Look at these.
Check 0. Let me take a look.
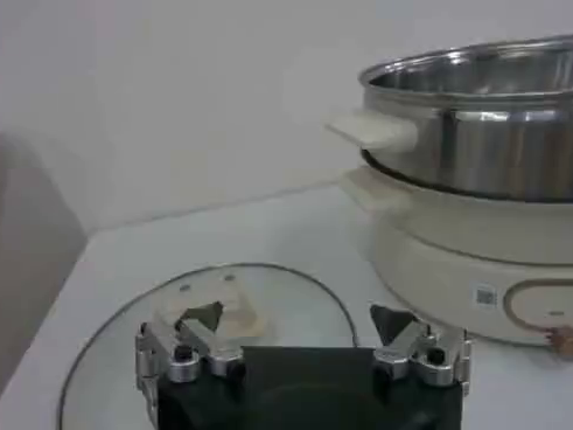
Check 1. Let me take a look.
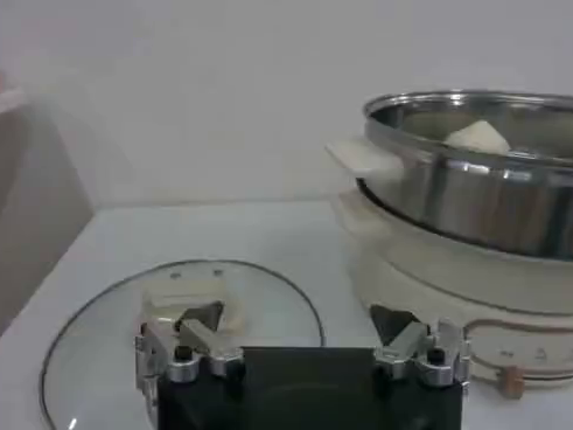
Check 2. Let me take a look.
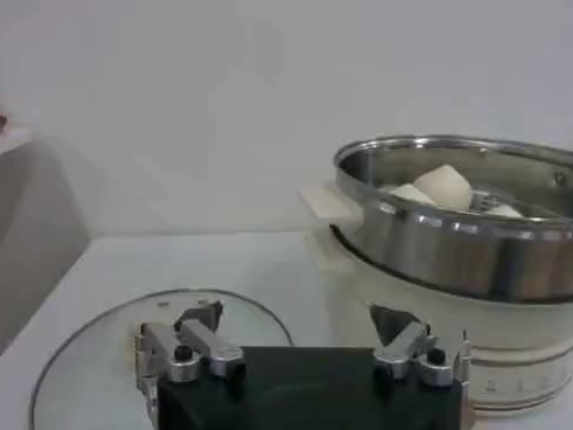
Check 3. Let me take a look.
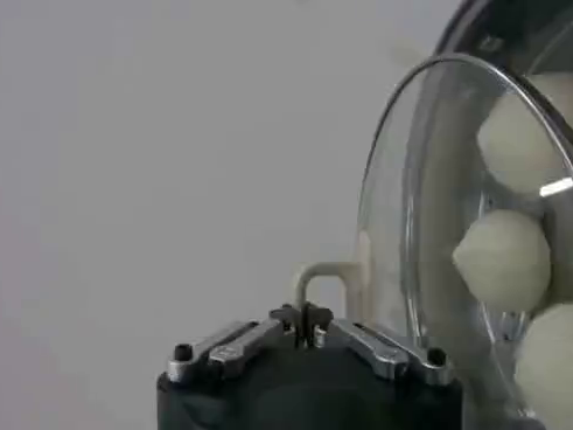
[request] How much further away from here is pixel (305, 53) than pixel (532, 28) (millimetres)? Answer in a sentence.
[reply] Taking pixel (532, 28) as the reference, pixel (305, 53) is farther away by 349 millimetres.
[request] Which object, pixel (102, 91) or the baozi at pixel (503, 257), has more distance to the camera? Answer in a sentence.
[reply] As for pixel (102, 91) and the baozi at pixel (503, 257), the farther away is pixel (102, 91).
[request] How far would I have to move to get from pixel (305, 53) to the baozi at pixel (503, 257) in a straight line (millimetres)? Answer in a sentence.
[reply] Taking depth into account, pixel (305, 53) and the baozi at pixel (503, 257) are 439 millimetres apart.
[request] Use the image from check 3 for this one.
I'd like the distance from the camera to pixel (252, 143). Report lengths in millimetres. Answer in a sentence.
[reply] The distance from the camera to pixel (252, 143) is 548 millimetres.
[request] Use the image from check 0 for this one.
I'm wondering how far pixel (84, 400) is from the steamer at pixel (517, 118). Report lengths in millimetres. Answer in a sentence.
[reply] Measured point to point, the steamer at pixel (517, 118) and pixel (84, 400) are 414 millimetres apart.
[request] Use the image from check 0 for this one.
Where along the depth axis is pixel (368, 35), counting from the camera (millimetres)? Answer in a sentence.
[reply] The z-distance from the camera to pixel (368, 35) is 590 millimetres.
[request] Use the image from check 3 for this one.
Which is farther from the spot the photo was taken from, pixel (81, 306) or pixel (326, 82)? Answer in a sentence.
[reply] Out of pixel (81, 306) and pixel (326, 82), the one further from the camera is pixel (326, 82).
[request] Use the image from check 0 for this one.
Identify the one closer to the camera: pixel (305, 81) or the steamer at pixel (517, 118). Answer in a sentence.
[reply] Between pixel (305, 81) and the steamer at pixel (517, 118), the one more in the foreground is the steamer at pixel (517, 118).
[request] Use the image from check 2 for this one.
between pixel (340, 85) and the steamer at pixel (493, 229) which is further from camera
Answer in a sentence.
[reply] Measured from the camera, the farther of pixel (340, 85) and the steamer at pixel (493, 229) is pixel (340, 85).
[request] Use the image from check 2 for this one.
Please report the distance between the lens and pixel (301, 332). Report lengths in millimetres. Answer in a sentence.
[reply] Relative to the camera, pixel (301, 332) sits at a depth of 495 millimetres.
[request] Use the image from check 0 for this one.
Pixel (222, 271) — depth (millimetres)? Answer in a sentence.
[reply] The picture puts pixel (222, 271) at a depth of 496 millimetres.
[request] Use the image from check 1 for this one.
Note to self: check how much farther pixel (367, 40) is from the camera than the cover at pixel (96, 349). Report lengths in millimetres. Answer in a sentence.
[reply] How much farther pixel (367, 40) is than the cover at pixel (96, 349) from the camera: 206 millimetres.
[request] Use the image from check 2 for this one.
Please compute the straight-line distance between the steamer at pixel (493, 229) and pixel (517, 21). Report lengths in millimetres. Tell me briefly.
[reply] Straight-line distance, the steamer at pixel (493, 229) to pixel (517, 21): 508 millimetres.
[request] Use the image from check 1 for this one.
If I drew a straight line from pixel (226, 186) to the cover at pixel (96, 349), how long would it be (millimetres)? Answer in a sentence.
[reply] The cover at pixel (96, 349) lies at a distance from pixel (226, 186) of about 374 millimetres.
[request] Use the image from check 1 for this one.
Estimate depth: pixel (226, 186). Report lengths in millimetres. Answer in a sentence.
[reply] The camera sees pixel (226, 186) at a depth of 701 millimetres.
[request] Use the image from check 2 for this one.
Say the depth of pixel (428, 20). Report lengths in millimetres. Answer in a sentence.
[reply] Relative to the camera, pixel (428, 20) sits at a depth of 609 millimetres.
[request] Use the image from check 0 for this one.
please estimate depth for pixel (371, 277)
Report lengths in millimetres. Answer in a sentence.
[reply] The distance between the lens and pixel (371, 277) is 456 millimetres.
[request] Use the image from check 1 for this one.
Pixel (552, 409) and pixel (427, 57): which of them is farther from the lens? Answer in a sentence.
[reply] Checking pixel (552, 409) against pixel (427, 57), the farther from the camera turns out to be pixel (427, 57).
